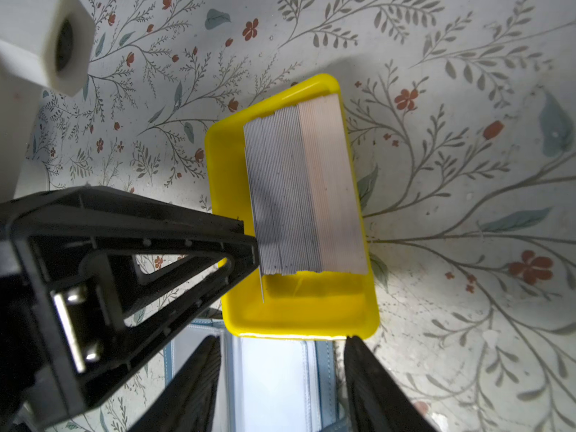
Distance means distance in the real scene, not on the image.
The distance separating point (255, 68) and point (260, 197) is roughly thirteen centimetres.
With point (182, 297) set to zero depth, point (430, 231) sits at four centimetres.
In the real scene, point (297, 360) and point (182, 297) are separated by ten centimetres, point to point.
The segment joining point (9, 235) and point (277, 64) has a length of eighteen centimetres.
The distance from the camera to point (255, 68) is twenty centimetres.
